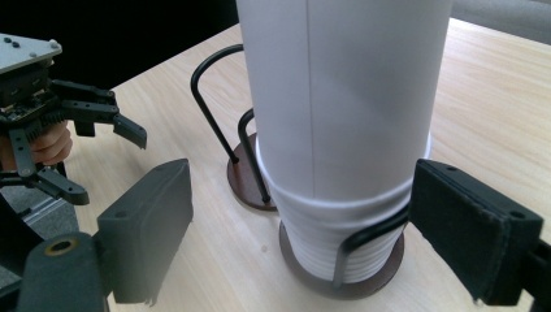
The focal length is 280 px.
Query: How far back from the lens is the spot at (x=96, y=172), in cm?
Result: The camera is 36.9 cm from the spot at (x=96, y=172).
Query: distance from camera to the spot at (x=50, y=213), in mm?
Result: 1224 mm from the camera.
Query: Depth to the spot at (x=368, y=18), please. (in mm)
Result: 78 mm, roughly.
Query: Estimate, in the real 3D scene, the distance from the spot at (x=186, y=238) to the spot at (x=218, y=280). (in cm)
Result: They're about 5.7 cm apart.
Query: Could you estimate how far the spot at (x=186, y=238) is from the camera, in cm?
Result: About 28.5 cm from the camera.
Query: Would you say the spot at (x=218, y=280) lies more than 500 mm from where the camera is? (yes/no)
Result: No.
